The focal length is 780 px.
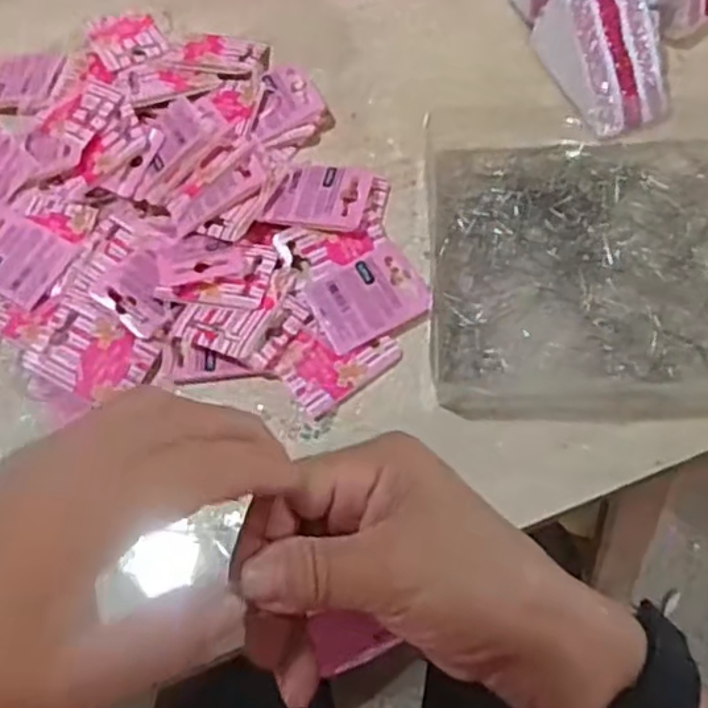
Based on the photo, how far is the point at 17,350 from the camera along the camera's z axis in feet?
1.463

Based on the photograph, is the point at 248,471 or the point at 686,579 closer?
the point at 248,471

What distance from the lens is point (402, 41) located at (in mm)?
510

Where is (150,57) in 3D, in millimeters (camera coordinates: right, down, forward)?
(-135, -198, 507)

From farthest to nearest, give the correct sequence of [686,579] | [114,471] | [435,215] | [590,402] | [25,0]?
[686,579]
[25,0]
[435,215]
[590,402]
[114,471]

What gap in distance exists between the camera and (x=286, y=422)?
16.56 inches

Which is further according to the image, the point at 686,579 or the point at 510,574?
the point at 686,579

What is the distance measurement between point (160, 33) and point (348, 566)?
416mm

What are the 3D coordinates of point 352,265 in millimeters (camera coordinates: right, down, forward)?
(0, -51, 441)

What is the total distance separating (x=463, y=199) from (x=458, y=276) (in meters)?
0.052

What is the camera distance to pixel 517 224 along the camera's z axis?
44.6cm

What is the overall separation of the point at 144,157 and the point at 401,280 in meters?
0.174

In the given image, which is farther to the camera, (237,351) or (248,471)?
(237,351)

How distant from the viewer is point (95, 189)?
474 millimetres

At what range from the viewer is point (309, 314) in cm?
43.3

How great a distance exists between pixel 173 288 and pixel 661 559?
92.9cm

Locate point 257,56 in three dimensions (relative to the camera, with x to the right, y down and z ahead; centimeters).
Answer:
(-6.5, -20.1, 51.2)

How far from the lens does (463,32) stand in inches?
19.90

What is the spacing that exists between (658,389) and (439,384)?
114 millimetres

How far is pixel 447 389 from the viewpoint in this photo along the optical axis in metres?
0.413

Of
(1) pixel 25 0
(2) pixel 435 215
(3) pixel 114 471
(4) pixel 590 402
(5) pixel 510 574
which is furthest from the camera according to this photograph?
(1) pixel 25 0

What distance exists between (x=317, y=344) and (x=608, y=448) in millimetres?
162

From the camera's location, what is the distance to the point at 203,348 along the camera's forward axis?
1.392ft
